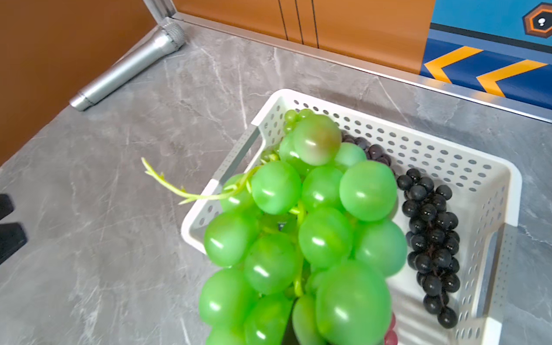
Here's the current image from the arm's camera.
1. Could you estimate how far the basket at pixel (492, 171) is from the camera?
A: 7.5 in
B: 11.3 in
B: 11.3 in
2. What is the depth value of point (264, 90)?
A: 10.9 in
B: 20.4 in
B: 20.4 in
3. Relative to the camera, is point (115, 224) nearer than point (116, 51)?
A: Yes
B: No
A: Yes
